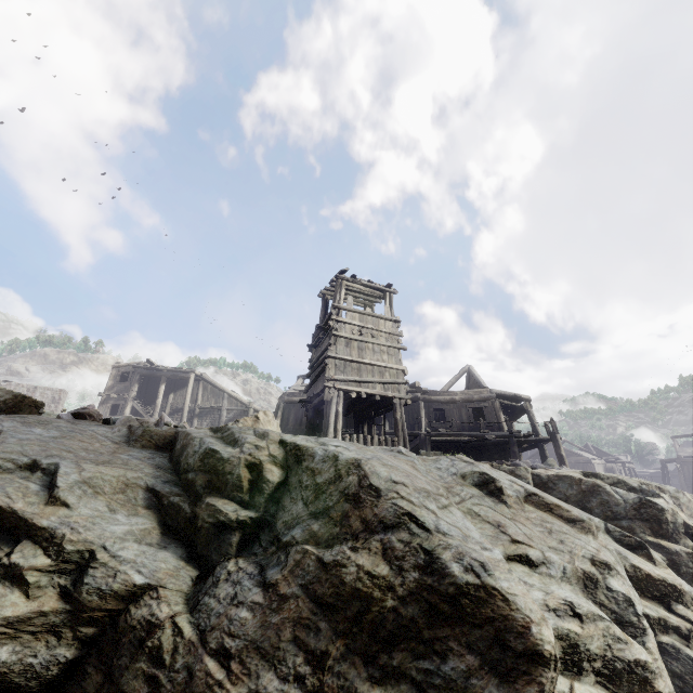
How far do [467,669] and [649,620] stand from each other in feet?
15.9

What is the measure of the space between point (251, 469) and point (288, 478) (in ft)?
1.76

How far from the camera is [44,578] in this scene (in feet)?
12.2

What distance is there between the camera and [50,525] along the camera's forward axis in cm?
394

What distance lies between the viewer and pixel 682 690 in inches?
203

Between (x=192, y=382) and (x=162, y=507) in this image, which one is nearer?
(x=162, y=507)

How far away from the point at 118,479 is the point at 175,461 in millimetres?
875

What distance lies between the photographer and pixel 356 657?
126 inches

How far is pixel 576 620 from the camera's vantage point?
4.13 metres

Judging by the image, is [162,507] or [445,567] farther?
[162,507]

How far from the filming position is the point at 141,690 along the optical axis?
10.9 ft

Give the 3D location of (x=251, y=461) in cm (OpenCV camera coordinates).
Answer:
(-135, 164, 494)

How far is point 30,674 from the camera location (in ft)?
11.3

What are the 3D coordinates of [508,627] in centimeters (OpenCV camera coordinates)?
(145, 251, 309)

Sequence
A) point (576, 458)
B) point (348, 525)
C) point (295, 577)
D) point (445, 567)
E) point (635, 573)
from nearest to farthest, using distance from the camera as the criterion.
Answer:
point (445, 567) → point (295, 577) → point (348, 525) → point (635, 573) → point (576, 458)

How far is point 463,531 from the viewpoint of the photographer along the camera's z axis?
13.0 ft

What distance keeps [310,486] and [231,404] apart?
29.1m

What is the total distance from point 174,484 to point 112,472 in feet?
2.79

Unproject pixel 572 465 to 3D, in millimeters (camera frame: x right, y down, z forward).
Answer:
(31540, 16564, 48406)

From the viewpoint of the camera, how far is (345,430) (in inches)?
795

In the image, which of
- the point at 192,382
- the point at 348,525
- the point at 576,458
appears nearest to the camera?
the point at 348,525

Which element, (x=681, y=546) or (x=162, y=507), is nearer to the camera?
(x=162, y=507)

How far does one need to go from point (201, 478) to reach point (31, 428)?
2889 mm
